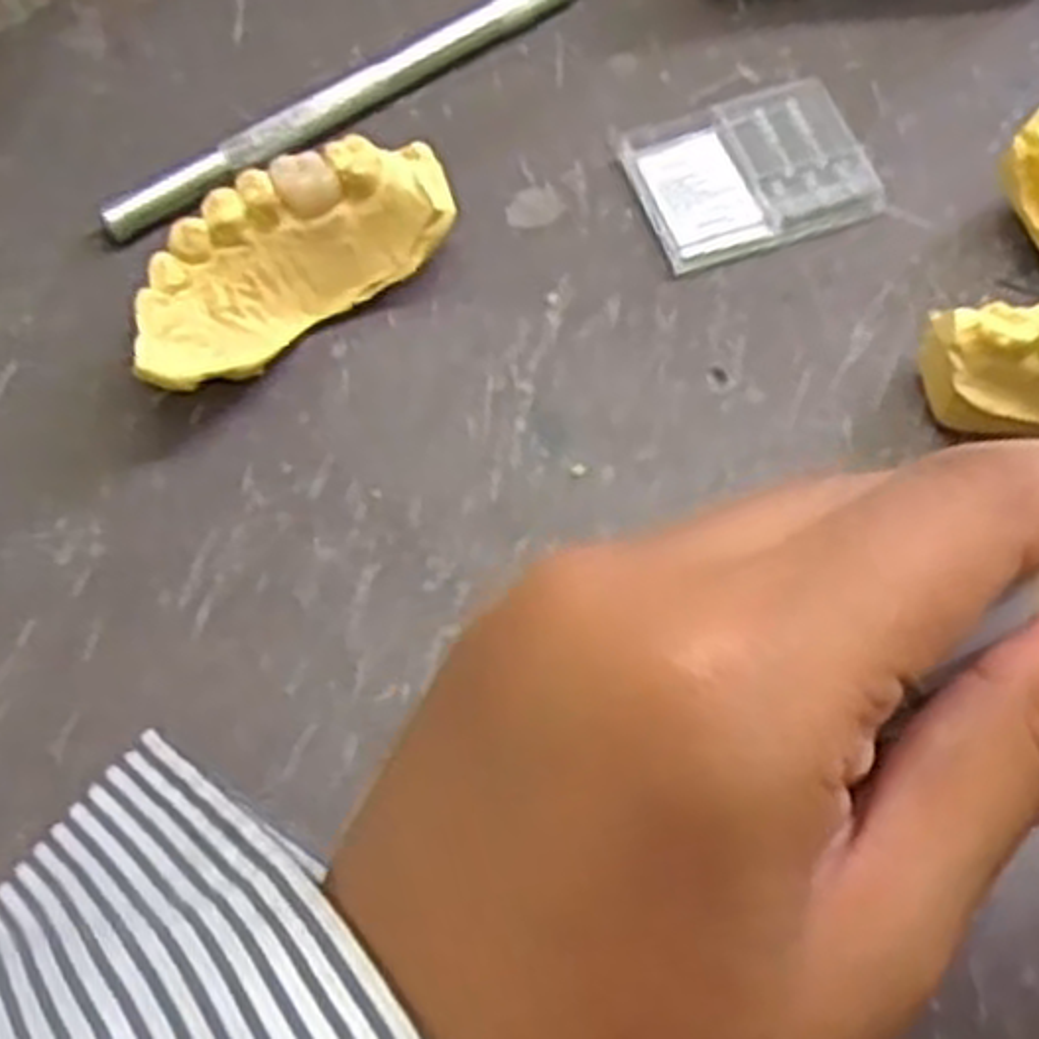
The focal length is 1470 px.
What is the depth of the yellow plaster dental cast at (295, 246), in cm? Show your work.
Endpoints: (132, 365), (441, 164)
Actual span: about 7.1 cm
Span in pixels = sqrt((441 - 132)^2 + (365 - 164)^2) = 369 px
Distance from the camera = focal length * actual span / span in pixels = 1470 * 7.1 / 369 = 28.3 cm
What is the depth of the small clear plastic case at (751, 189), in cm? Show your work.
Endpoints: (643, 210), (857, 140)
Actual span: about 4.6 cm
Span in pixels = sqrt((857 - 643)^2 + (210 - 140)^2) = 225 px
Distance from the camera = focal length * actual span / span in pixels = 1470 * 4.6 / 225 = 30.1 cm
